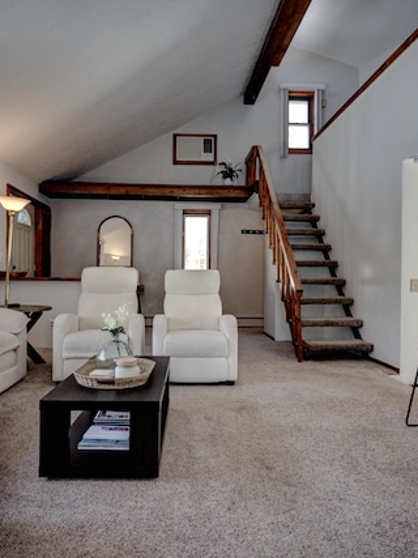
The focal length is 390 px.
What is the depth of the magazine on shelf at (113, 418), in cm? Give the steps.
Endpoints: (94, 416), (130, 418)
Real span ≈ 19.9 cm
Apparent span = √((130 − 94)² + (418 − 416)²) = 36 px
Distance from the camera = focal length × real span / apparent span = 390 × 19.9 / 36 = 215.6 cm
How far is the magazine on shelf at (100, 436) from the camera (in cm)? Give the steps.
Endpoints: (77, 444), (129, 444)
Real span ≈ 26.0 cm
Apparent span = 129 − 77 = 52 px
Distance from the camera = focal length × real span / apparent span = 390 × 26.0 / 52 = 195.0 cm
